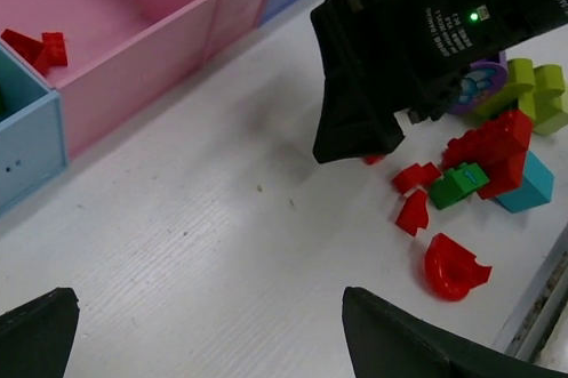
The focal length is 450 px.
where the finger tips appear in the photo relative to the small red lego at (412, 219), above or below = below
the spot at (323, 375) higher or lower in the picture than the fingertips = lower
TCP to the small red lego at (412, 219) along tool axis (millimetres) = 156
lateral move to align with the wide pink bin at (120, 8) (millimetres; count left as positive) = +81
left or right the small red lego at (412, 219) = right
